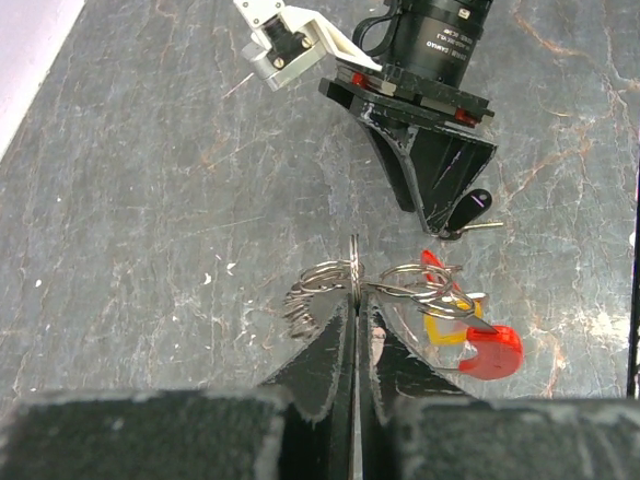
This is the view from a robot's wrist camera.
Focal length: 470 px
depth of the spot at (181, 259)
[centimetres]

46.7 centimetres

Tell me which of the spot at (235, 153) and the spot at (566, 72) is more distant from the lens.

the spot at (235, 153)

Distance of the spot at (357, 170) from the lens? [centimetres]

43.6 centimetres

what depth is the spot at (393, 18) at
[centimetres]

28.8 centimetres

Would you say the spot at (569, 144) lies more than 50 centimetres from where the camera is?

no

